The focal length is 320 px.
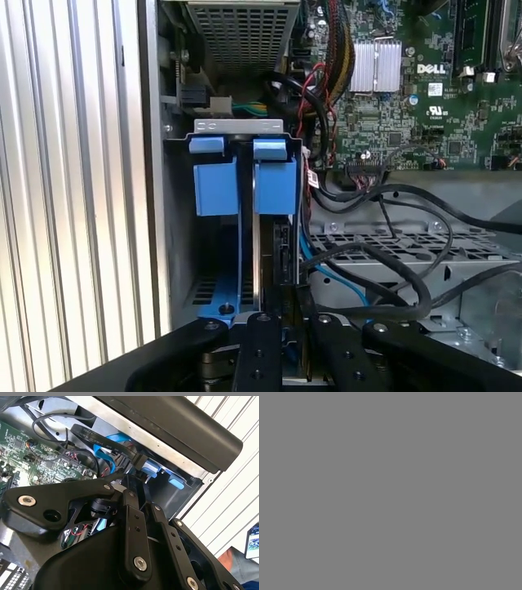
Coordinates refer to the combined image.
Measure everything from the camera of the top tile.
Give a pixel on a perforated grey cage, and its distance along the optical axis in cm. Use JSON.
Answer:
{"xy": [407, 249], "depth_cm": 26.1}

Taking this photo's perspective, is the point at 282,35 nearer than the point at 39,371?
Yes

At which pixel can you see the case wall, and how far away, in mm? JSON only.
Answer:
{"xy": [160, 196], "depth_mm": 153}

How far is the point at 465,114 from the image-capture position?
299 mm

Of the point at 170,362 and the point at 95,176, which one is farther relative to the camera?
the point at 95,176

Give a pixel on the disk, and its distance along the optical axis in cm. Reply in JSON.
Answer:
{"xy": [258, 254], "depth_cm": 17.6}

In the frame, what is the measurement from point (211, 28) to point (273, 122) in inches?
2.46

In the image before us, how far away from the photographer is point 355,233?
309 millimetres

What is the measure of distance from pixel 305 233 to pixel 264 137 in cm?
9.0

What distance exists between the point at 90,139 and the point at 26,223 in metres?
0.106

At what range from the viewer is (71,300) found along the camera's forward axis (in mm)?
326

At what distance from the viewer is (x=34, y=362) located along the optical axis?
33.2 centimetres

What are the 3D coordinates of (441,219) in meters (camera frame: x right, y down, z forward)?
(0.179, 0.019, 0.316)

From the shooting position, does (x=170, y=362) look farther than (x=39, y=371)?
No

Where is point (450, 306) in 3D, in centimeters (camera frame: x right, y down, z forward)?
(14.0, 7.9, 23.7)

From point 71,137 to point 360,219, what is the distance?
29.0 cm

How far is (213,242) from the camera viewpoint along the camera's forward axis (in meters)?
0.299

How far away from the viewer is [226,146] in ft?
0.542

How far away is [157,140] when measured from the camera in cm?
15.0

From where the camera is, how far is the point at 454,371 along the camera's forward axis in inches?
3.11
